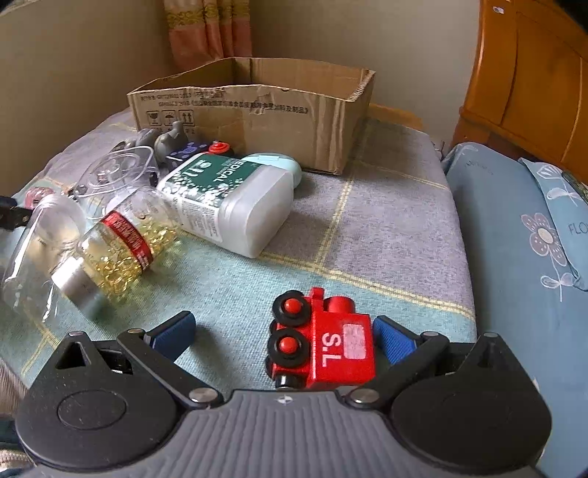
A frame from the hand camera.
### How distant is the white bottle seen at <228, 199> from the open cardboard box seen at <257, 110> (inches)?
4.5

### How distant is pixel <92, 79> from the red toy train seen at <323, 349> (inches)?
30.7

### How distant is pixel <311, 149> from pixel <214, 301> (inches)?
6.2

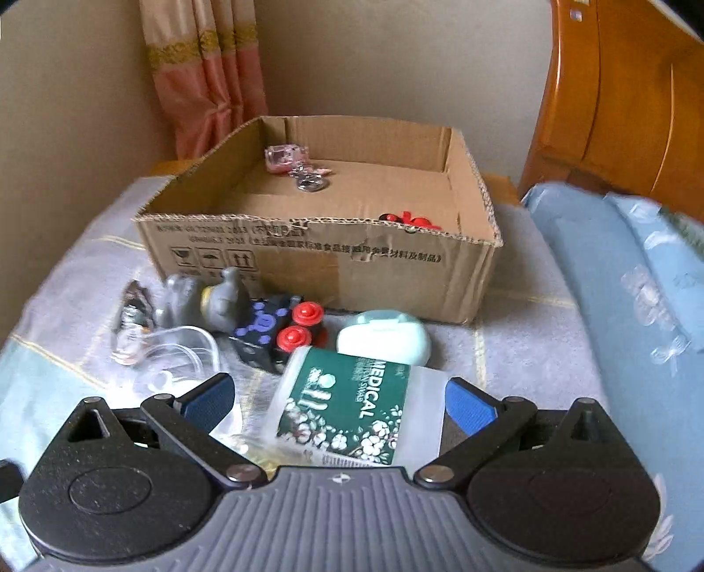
### How distant is the medical swab container seen at <352, 414> from the cardboard box seen at <317, 269> (inches)?
3.8

### How distant is pixel <311, 252> from pixel <178, 101> (inches)?
25.4

### How distant is pixel <126, 175> from pixel <313, 407> (inches)?
27.7

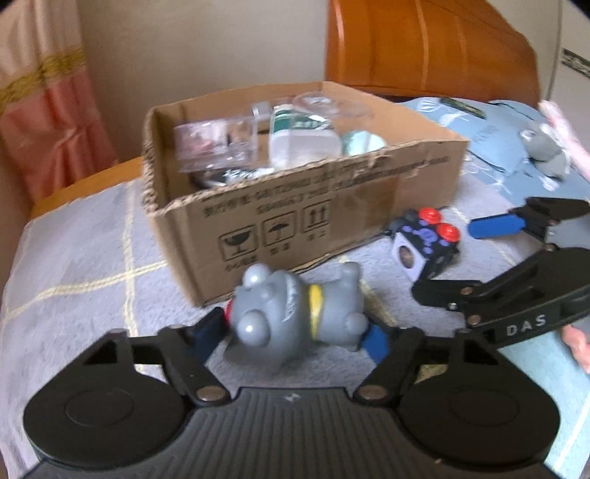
### How distant is the grey toy animal seen at <295, 310> from pixel <221, 343> (inches)?
2.1

### How distant is pixel <121, 393> from the cardboard box seen at <332, 173> (inches)?
5.3

### How distant is pixel <510, 270> from pixel <314, 211> (inches)?
4.7

